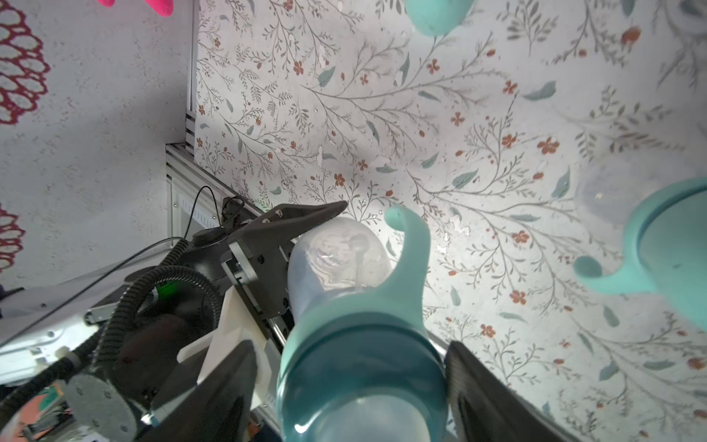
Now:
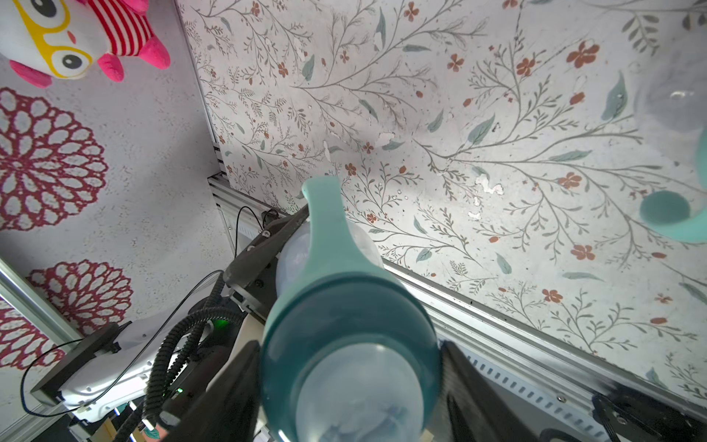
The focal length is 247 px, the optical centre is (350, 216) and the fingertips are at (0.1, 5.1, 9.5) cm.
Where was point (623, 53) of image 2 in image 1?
[573, 154]
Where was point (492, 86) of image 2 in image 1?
[481, 147]
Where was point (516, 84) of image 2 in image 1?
[499, 151]
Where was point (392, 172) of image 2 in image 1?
[379, 193]
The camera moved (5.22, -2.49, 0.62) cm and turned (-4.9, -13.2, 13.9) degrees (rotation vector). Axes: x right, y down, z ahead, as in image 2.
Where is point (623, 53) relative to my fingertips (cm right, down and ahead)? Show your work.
Match in image 1: (573, 154)
Lens distortion: small
Without the rotation = (573, 154) rotated by (4.9, 13.2, -13.9) degrees = (685, 30)
Disparity in x = 685 - 623 = 62 px
Pixels from centre = 685 - 350 = 335 px
Depth = (focal length · move right - pixels from centre · move ahead) / disparity = (247 · 5.22 - 335 · 0.62) / 62 = (1289.34 - 207.7) / 62 = 1081.64 / 62 = 17.4 cm
Right of the camera ≈ 19.3 cm
Down from the camera ≈ -10.7 cm
Offset = (right, down, depth) - fingertips = (19.3, -10.7, 17.4) - (0.1, 5.1, 9.5) = (19.2, -15.8, 7.9) cm
Would the fingertips close on that exact spot? no
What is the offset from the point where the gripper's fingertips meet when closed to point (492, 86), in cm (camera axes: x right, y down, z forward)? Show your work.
Match in image 1: (481, 147)
Lens distortion: small
Without the rotation = (481, 147) rotated by (4.9, 13.2, -13.9) degrees = (543, 66)
Disparity in x = 543 - 492 = 51 px
Pixels from centre = 543 - 350 = 193 px
Depth = (focal length · move right - pixels from centre · move ahead) / disparity = (247 · 5.22 - 193 · 0.62) / 51 = (1289.34 - 119.66) / 51 = 1169.68 / 51 = 22.9 cm
Right of the camera ≈ 13.2 cm
Down from the camera ≈ -11.2 cm
Offset = (right, down, depth) - fingertips = (13.2, -11.2, 22.9) - (0.1, 5.1, 9.5) = (13.1, -16.3, 13.4) cm
Would the fingertips close on that exact spot? no
